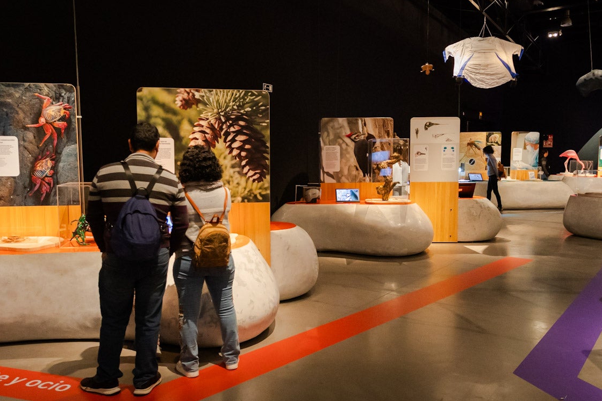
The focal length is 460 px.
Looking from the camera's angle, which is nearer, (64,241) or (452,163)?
(64,241)

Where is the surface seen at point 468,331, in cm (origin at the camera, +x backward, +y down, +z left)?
(-379, 107, -137)

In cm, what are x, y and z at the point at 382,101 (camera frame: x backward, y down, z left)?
(-946, -200, -166)

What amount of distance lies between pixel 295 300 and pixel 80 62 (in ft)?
10.6

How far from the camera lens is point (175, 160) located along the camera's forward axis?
12.6ft

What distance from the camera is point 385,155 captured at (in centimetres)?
729

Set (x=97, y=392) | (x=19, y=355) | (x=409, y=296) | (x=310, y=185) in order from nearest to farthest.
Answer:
(x=97, y=392)
(x=19, y=355)
(x=409, y=296)
(x=310, y=185)

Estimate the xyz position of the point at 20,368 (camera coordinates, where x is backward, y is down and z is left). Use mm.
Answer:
(-3008, 1099, 1835)

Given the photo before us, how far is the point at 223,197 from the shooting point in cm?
298

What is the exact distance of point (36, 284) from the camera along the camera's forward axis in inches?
132

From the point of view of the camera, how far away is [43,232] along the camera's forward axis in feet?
12.8

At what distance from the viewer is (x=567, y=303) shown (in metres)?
4.56

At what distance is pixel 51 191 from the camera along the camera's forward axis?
387cm

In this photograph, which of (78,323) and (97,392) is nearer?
(97,392)

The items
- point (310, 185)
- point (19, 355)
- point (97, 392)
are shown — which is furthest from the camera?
point (310, 185)

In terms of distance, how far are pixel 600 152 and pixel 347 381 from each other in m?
12.8

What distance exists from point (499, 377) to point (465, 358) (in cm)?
31

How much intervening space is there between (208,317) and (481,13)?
406 inches

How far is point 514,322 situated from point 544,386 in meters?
1.25

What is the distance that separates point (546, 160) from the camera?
15.8m

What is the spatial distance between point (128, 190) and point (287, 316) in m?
2.15

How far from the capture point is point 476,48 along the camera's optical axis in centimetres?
702

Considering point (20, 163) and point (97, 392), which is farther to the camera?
point (20, 163)
